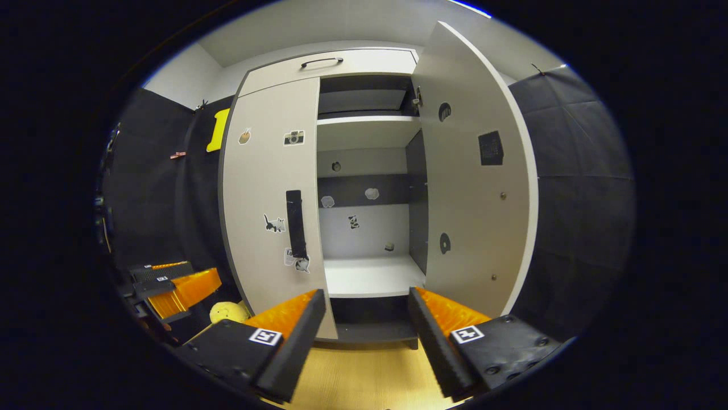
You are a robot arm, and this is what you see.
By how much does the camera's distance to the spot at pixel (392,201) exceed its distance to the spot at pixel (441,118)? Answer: 38.1cm
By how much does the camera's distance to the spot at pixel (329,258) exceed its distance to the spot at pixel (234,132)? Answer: 32.9cm
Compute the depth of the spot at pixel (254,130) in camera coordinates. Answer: 30.8cm
